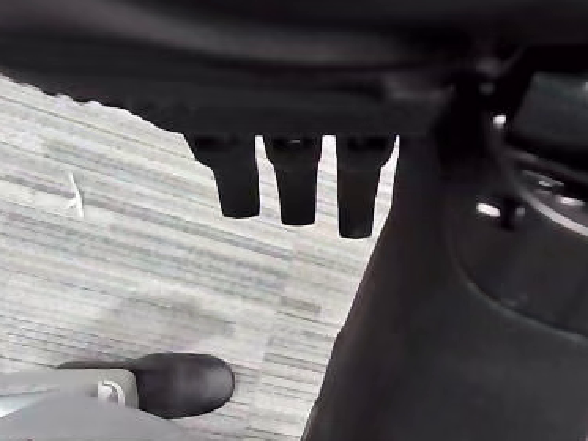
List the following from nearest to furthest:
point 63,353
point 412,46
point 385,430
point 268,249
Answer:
point 412,46, point 385,430, point 63,353, point 268,249

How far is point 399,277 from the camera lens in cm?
6.4

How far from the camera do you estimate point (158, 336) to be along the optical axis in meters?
0.59

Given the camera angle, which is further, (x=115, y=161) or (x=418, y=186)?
(x=115, y=161)

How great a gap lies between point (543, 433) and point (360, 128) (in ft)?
0.15

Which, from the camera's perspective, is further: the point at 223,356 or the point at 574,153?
the point at 223,356

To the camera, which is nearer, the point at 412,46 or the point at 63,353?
the point at 412,46

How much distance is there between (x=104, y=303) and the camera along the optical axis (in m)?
0.59

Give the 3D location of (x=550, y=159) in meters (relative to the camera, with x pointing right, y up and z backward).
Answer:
(0.029, 0.007, -0.050)

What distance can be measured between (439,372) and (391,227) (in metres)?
0.02

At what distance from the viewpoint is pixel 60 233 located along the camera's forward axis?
1.948ft

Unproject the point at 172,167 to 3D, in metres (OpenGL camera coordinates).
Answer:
(-0.155, 0.068, -0.639)

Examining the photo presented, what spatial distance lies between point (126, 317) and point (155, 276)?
0.06 m

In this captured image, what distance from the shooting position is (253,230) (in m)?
0.64

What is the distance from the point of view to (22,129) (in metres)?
0.61

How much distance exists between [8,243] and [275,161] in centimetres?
54.1

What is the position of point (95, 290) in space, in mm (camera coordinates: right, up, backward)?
(-230, -82, -587)

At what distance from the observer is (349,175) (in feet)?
0.48

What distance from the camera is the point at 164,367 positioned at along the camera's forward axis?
0.55 meters

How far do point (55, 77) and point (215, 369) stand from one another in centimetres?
55.7

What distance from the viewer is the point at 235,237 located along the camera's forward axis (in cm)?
63.6

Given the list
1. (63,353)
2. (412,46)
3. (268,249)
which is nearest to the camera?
(412,46)

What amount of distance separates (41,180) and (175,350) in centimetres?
25.8
